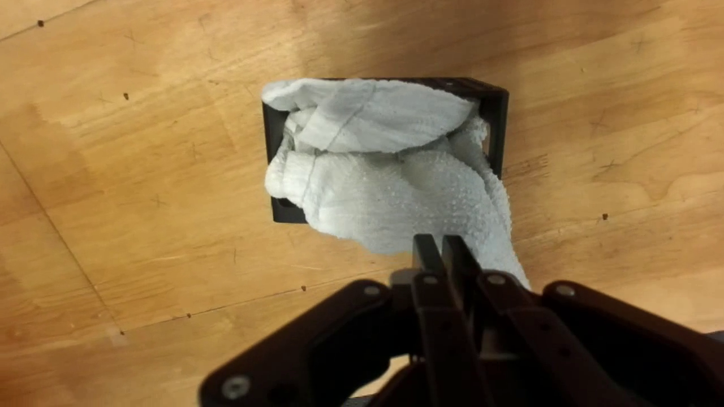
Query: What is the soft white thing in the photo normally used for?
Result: Wiping or drying things
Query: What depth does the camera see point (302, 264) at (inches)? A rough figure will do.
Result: I'd estimate 16in.
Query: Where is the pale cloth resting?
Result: It is bunched up in a black box, with part of it hanging over the edge.
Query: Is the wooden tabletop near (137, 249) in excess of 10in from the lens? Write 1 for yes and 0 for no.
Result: 1
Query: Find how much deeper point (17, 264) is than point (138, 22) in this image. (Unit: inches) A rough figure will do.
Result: Depth difference is 4in.
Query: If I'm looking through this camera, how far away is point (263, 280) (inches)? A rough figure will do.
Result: Its depth is about 17in.
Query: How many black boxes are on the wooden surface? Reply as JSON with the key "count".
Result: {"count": 1}
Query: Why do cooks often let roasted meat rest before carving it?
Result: Resting helps the meat hold on to its juices when it is cut.
